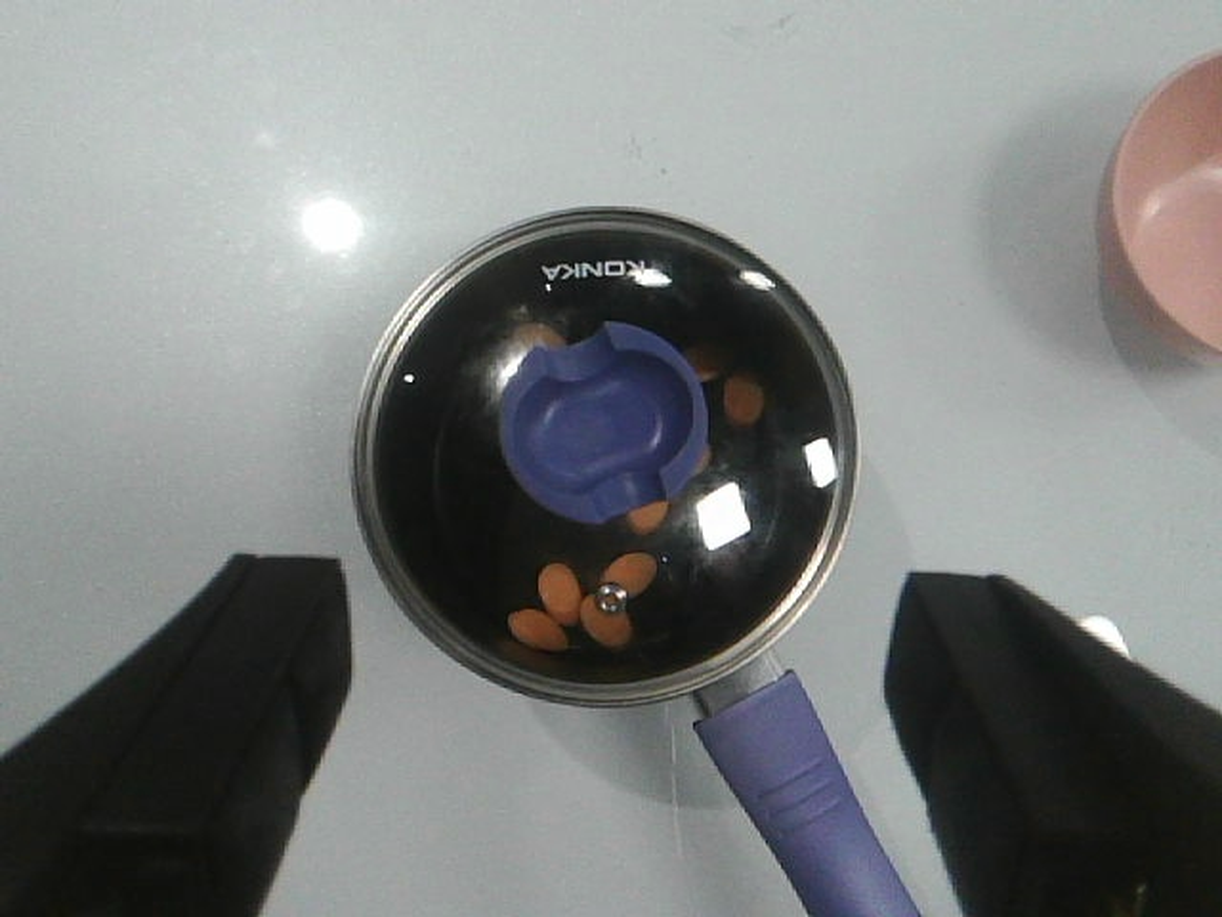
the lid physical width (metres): 0.170
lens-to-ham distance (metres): 0.307
